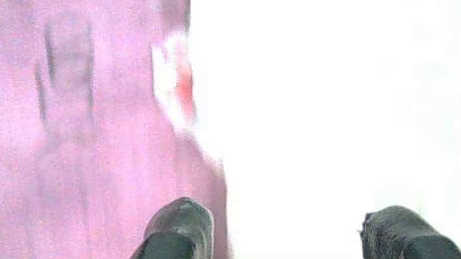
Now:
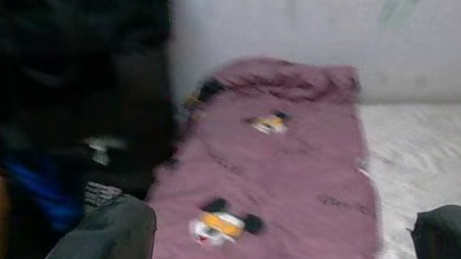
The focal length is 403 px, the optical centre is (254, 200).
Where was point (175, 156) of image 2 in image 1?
out of view
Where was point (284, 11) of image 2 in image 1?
out of view
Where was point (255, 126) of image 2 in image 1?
out of view
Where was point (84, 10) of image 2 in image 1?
out of view
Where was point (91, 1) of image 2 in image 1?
out of view
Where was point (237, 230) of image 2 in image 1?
out of view
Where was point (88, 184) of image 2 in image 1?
out of view
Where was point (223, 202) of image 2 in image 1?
out of view
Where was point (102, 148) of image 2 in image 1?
out of view
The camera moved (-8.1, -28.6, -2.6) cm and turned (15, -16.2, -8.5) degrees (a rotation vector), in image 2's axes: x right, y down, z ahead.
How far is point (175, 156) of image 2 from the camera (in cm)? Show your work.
Same point in image 1: out of view, so can't triangulate
Depth by eye ≈ 98.7 cm
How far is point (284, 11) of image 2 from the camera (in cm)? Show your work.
Same point in image 1: out of view, so can't triangulate
Depth by eye ≈ 121.2 cm
